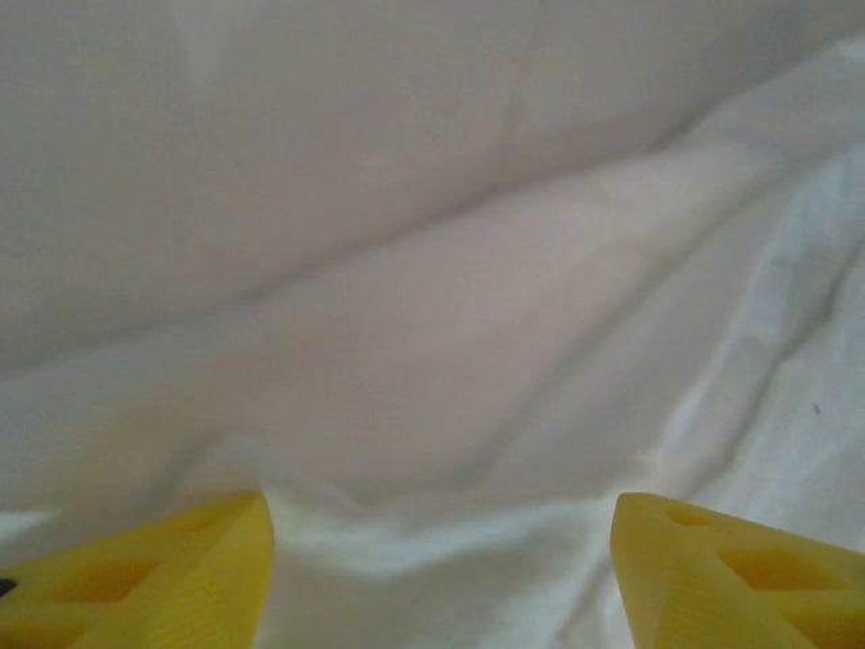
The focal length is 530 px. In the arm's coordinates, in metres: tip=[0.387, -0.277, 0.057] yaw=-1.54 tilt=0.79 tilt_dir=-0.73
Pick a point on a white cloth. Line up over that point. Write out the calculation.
White cloth: pixel (442, 404)
Where the gripper would land: (358, 488)
Error right in the image ≈ 0.023 m
Error up in the image ≈ 0.018 m
Image right, in the arm's axes = (cos(yaw), sin(yaw)) = (cos(-1.54), sin(-1.54)) = (0.031, -1.000)
Image up, in the arm's axes = (-sin(yaw), cos(yaw)) = (1.000, 0.031)
Move = error right × image right + error up × image up = 0.023 × (0.031, -1.000) + 0.018 × (1.000, 0.031) = (0.019, -0.022) m
New position = tip + move = (0.387, -0.277) + (0.019, -0.022) = (0.406, -0.299) m
Distance to move = √(0.019² + (-0.022)²) = 0.029 m
Lined up before moving (within 0.02 m)? 0.029 ≥ 0.02, so no
